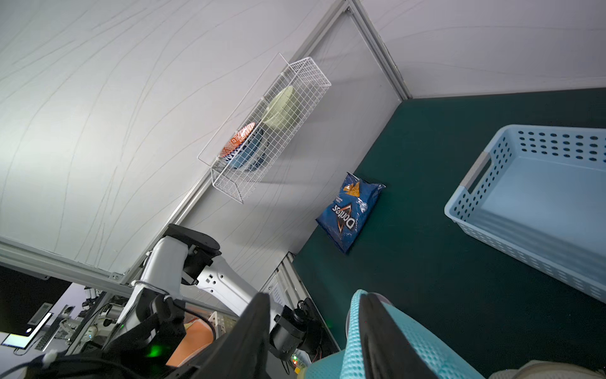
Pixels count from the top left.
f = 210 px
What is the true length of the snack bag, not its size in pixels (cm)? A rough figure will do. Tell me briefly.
Roughly 20 centimetres at its longest.

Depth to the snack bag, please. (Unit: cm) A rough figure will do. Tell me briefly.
About 67 centimetres from the camera.

